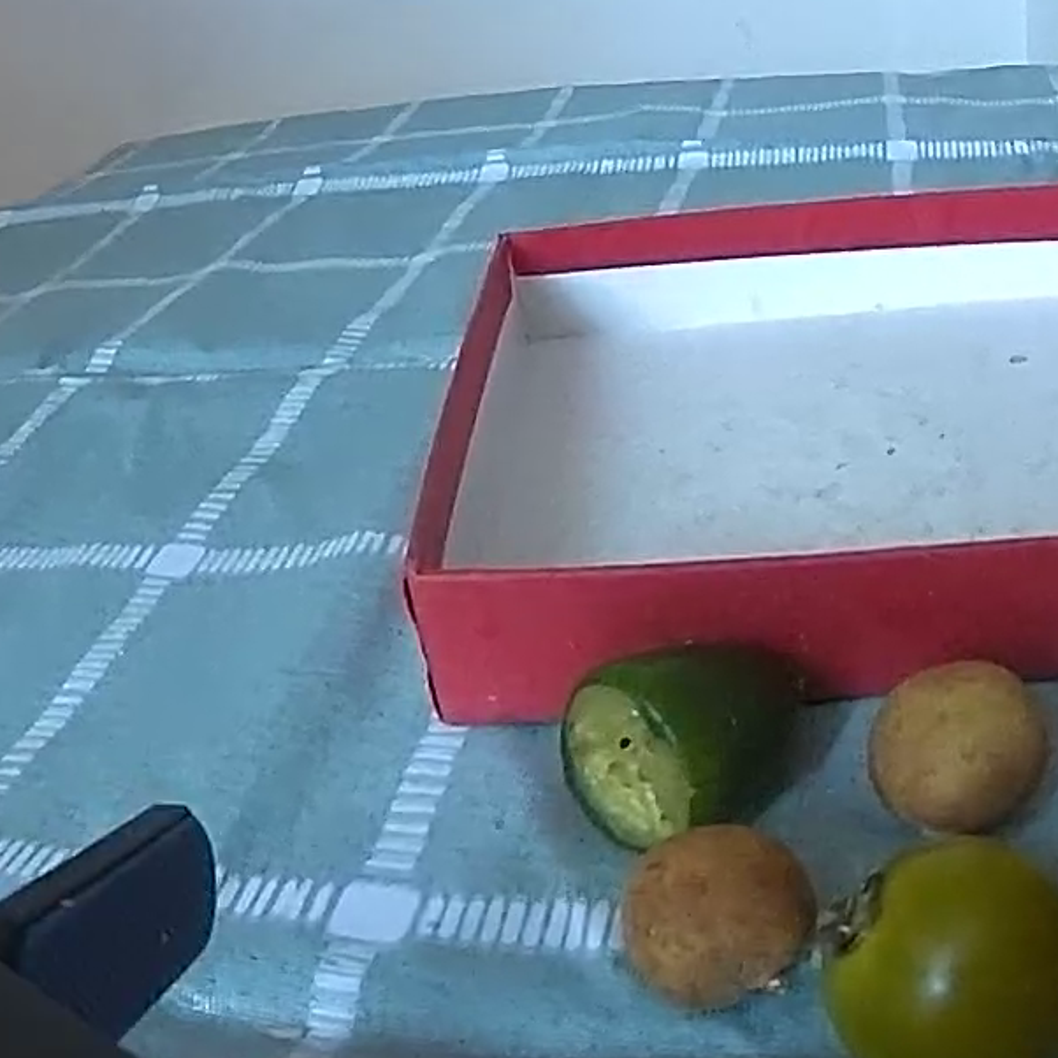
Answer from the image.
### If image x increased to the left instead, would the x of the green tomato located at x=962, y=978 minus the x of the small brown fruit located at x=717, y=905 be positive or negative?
Negative.

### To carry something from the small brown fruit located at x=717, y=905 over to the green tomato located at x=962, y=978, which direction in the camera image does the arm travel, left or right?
Right.

